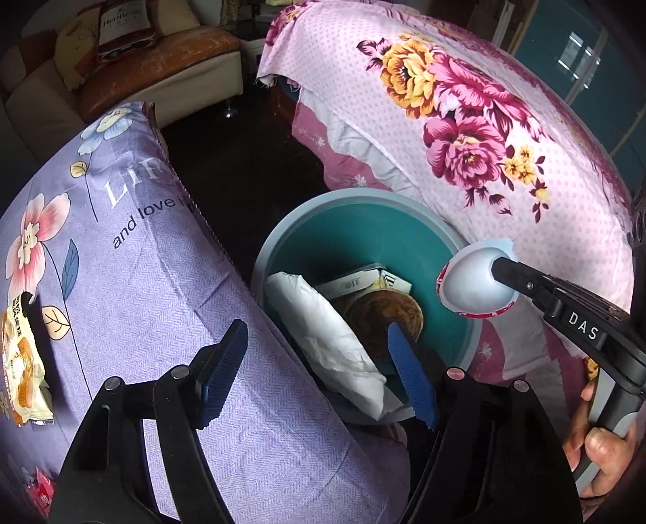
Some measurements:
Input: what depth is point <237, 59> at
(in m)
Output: I'd estimate 0.680 meters.
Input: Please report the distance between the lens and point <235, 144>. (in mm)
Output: Estimated at 906 millimeters.
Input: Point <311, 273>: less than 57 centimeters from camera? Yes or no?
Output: yes
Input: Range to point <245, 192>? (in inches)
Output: 32.4 inches, roughly.
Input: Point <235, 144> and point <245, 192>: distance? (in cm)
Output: ~26.6 centimeters
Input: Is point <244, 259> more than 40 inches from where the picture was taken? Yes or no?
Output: no
